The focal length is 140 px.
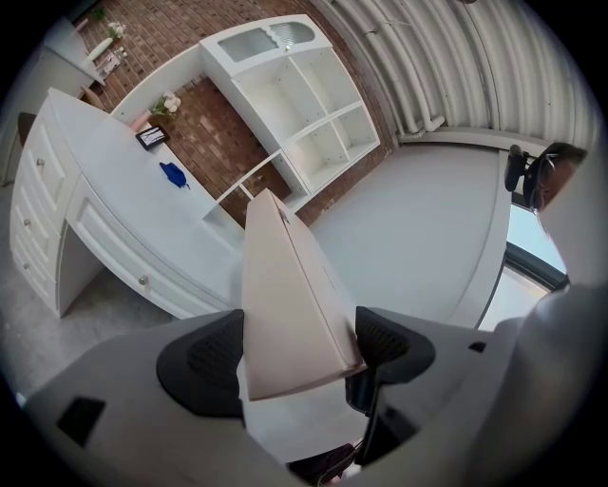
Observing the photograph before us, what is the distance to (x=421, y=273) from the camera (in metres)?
0.496

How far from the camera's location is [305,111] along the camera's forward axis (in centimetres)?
69.7

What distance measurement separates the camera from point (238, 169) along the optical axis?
813 mm

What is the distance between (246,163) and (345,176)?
82.7cm

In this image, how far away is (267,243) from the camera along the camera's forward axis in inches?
4.60

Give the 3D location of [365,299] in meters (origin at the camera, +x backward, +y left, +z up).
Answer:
(-0.567, -0.265, -0.251)

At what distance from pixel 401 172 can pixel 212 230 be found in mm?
1451

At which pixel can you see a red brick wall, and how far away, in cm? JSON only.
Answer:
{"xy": [223, 143], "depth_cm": 70.8}

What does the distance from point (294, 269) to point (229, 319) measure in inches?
1.97

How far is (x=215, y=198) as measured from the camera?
81.0 centimetres

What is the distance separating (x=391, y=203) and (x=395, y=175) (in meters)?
0.403

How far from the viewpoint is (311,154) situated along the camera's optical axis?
0.902 m

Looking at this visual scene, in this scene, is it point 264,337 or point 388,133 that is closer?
point 264,337

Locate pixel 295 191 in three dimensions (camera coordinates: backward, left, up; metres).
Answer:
(-0.871, 0.051, 0.311)

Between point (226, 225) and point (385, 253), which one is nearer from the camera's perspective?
point (385, 253)

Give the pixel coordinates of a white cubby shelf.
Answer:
[313,96]

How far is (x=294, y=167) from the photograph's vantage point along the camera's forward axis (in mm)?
662

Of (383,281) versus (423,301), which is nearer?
(423,301)

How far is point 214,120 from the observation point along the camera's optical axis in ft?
2.049
